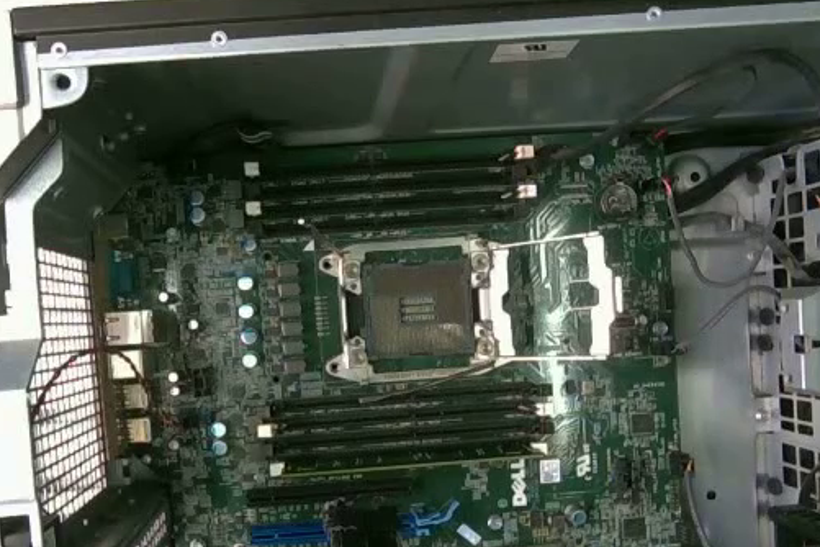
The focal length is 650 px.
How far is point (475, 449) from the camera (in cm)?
35.1
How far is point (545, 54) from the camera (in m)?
0.246
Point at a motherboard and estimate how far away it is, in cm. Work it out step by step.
Location: (423, 328)
Edges: (115, 400), (674, 375)
Apparent size = sqrt((674 - 115)^2 + (400 - 375)^2) = 560 px
Real size: about 30.2 cm
Distance from the camera = focal length * real size / apparent size = 650 * 30.2 / 560 = 35.1 cm
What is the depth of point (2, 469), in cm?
20.1
